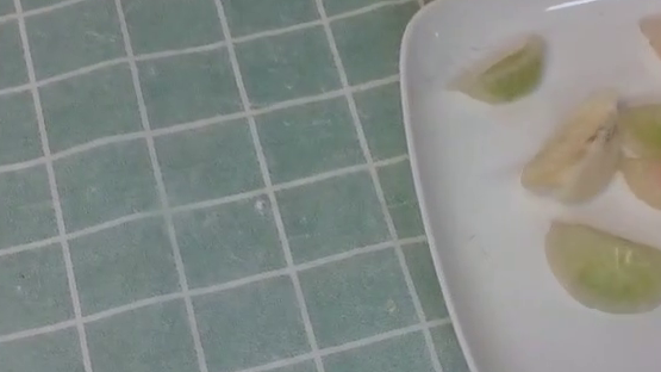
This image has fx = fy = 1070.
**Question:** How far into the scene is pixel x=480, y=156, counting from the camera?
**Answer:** 48.6 centimetres

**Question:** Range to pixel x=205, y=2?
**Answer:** 52.0 centimetres

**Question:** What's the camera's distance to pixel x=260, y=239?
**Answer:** 47.2 centimetres

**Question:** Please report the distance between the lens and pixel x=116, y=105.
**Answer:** 49.3 centimetres

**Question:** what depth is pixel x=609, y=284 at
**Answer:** 45.3 centimetres

